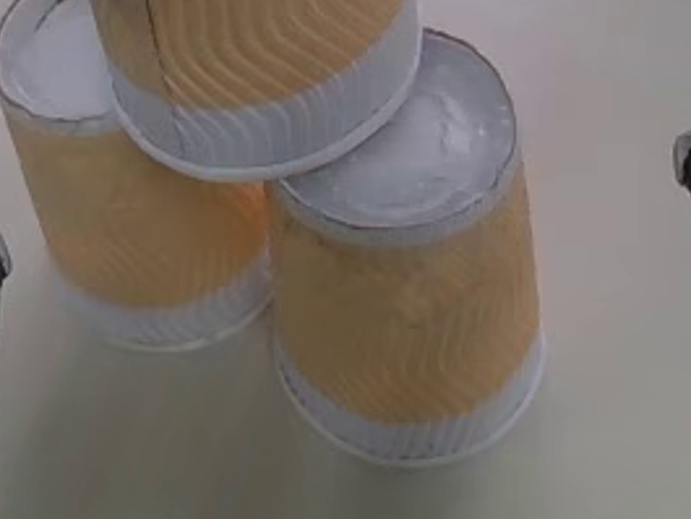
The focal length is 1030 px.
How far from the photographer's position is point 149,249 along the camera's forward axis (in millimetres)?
235

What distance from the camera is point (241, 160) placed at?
0.592ft

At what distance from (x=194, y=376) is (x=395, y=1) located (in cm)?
12.2

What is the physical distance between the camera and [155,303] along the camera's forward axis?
0.824ft

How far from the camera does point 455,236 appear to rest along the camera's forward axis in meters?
0.190

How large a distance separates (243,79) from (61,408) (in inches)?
4.88

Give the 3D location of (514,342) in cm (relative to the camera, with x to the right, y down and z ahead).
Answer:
(3.6, 1.7, 22.8)

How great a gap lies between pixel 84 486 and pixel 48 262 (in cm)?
6.6

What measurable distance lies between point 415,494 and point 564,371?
0.049 metres

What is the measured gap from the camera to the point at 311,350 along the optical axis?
0.228 meters

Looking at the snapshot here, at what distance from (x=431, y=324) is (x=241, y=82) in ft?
0.218

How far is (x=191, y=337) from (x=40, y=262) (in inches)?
2.02

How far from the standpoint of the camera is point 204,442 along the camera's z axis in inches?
9.97

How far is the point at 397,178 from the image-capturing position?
0.625 feet

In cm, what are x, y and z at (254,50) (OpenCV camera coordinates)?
(-1.5, -3.4, 16.4)

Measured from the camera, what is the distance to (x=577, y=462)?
25.2cm

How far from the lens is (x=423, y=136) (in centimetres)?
19.6

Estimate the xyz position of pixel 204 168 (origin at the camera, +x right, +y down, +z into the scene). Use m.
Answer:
(-0.025, -0.016, 0.183)
